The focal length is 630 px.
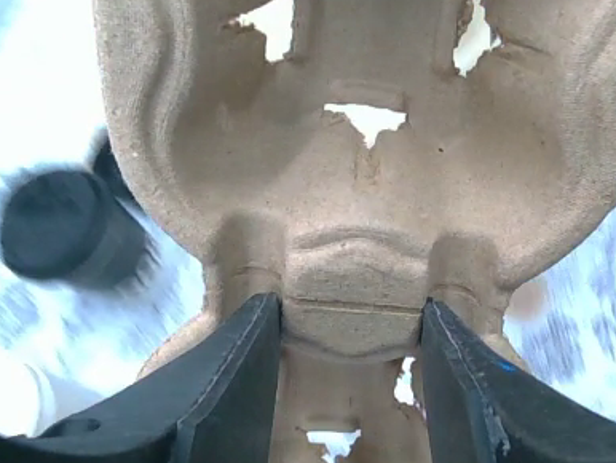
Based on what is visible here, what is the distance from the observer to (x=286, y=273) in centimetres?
13.7

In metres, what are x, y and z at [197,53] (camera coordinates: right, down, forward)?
(-0.021, -0.033, 0.119)

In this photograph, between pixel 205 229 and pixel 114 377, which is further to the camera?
pixel 114 377

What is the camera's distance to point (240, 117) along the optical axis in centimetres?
14.0

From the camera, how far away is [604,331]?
43.9 cm

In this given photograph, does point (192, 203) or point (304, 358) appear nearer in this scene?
point (192, 203)

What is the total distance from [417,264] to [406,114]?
41 mm

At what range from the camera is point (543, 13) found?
122 mm

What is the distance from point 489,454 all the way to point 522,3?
0.09 meters

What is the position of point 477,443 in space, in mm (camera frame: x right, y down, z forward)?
(22, 27, 78)

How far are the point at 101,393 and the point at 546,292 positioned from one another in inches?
14.25

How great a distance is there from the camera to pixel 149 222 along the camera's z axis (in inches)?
22.43

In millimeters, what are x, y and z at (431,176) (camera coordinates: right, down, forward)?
(29, -13, 145)

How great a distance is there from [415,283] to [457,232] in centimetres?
1.5

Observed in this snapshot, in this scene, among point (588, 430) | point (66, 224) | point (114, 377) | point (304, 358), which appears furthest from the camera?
point (114, 377)

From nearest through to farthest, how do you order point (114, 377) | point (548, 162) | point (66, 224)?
point (548, 162) < point (66, 224) < point (114, 377)

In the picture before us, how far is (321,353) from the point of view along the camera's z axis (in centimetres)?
14.8

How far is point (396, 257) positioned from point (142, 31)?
6.7 centimetres

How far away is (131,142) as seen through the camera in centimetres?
12.2

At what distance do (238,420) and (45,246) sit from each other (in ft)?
1.27

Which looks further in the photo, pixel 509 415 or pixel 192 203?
pixel 192 203

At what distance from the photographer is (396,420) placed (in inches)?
6.86

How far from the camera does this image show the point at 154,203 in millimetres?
128
